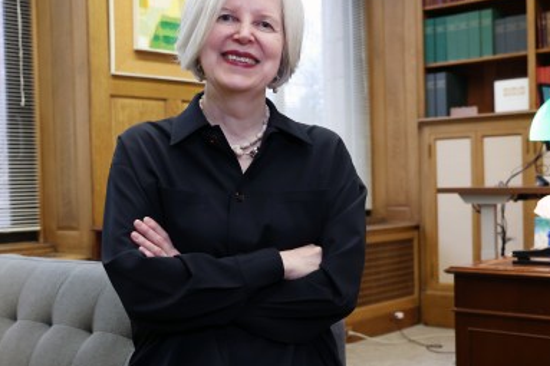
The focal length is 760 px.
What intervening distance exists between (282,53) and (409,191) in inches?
171

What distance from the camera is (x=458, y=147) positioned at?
5382 mm

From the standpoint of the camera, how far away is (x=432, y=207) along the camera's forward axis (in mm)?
5528

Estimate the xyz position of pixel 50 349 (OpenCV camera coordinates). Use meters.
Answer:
(-0.51, 0.38, 1.78)

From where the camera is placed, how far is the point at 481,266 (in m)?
2.65

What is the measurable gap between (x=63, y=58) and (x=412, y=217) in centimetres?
282

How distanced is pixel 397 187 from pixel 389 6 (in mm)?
1366

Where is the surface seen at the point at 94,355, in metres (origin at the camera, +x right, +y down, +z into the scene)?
(-0.39, 0.37, 1.65)

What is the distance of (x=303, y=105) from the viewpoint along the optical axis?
5418 mm

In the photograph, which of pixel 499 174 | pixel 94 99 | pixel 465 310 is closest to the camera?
pixel 465 310

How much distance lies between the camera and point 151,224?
1.33 m

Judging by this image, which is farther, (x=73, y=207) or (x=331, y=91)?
(x=331, y=91)

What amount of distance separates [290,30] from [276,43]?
6cm

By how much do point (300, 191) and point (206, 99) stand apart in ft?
0.83

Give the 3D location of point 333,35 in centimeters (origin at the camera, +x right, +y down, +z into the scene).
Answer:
(43, -107, 557)

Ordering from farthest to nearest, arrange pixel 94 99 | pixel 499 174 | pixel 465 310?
pixel 499 174 > pixel 94 99 > pixel 465 310

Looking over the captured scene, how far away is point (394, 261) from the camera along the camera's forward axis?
17.8ft

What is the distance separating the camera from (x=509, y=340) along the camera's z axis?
252 cm

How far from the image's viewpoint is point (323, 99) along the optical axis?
5.53 meters

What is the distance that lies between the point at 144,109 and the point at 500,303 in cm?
233

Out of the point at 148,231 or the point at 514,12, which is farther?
the point at 514,12

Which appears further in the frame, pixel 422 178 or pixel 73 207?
pixel 422 178

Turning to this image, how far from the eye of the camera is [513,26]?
203 inches
